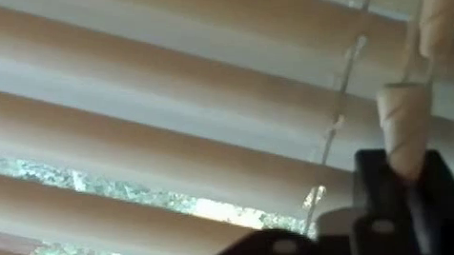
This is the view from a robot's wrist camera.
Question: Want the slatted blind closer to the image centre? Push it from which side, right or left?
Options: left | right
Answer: left

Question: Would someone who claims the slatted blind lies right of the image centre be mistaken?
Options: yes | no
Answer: yes

